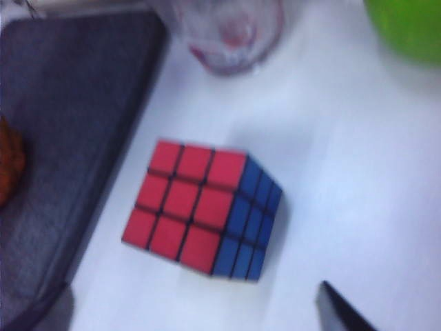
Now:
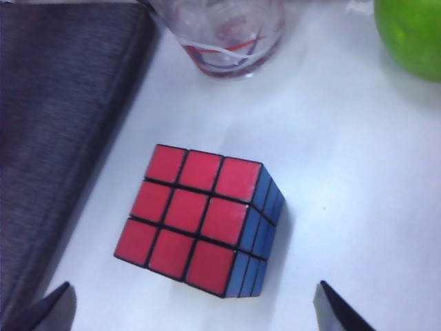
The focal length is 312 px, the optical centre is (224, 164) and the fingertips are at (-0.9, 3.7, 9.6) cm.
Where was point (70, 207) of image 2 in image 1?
[93, 201]
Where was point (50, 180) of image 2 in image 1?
[75, 177]
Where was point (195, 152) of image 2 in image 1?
[190, 147]
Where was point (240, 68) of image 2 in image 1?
[242, 67]
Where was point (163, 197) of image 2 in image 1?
[162, 188]
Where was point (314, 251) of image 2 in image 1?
[310, 241]
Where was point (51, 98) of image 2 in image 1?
[75, 103]
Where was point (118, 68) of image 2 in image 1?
[132, 72]
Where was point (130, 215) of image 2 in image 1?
[135, 204]
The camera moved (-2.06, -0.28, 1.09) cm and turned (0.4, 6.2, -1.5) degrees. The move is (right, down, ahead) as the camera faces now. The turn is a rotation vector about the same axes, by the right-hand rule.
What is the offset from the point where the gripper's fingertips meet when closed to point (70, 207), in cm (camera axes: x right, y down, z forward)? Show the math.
Same point in image 1: (93, 201)
Lens distortion: small
Corrected for the turn = (93, 201) rotated by (-0.4, -6.2, 1.5) degrees = (50, 201)
Shift in x = 50 − 70 = -20 px
Pixels from centre = 50 − 224 = -174 px
Depth = (focal length × move right − pixels from centre × move ahead) ÷ shift = (312 × (-2.06) − (-174) × 1.09) ÷ (-20) = (-642.72 − (-189.66)) ÷ (-20) = -453.06 ÷ (-20) = 22.7 cm
Right of the camera ≈ -11.0 cm
Down from the camera ≈ 3.1 cm
From the fingertips = (right, down, depth) − fingertips = (-11.0, 3.1, 22.7) − (-0.9, 3.7, 9.6) = (-10.1, -0.6, 13.1) cm
If I closed now, would that point be between the fingertips? no
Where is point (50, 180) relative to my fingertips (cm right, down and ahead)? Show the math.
Same point in image 1: (75, 177)
Lens distortion: small
Corrected for the turn = (75, 177) rotated by (-0.4, -6.2, 1.5) degrees = (31, 175)
Shift in x = 31 − 50 = -19 px
Pixels from centre = 31 − 224 = -193 px
Depth = (focal length × move right − pixels from centre × move ahead) ÷ shift = (312 × (-2.06) − (-193) × 1.09) ÷ (-19) = (-642.72 − (-210.37)) ÷ (-19) = -432.35 ÷ (-19) = 22.8 cm
Right of the camera = (x − centre x) × depth ÷ focal length = (50 − 224) × 22.8 ÷ 312 = -12.7 cm
Down from the camera = (y − centre y) × depth ÷ focal length = (180 − 164) × 22.8 ÷ 312 = 1.2 cm
From the fingertips = (right, down, depth) − fingertips = (-12.7, 1.2, 22.8) − (-0.9, 3.7, 9.6) = (-11.8, -2.5, 13.2) cm
If I closed now, would that point be between the fingertips? no
